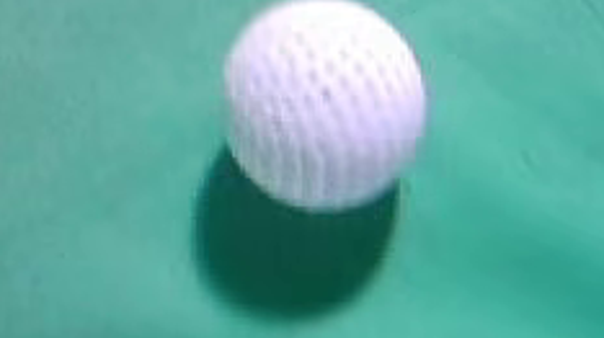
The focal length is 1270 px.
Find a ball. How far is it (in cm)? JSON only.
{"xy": [323, 101], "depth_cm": 22.8}
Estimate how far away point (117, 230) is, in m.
0.261
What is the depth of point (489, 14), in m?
0.276
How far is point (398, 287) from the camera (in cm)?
26.3
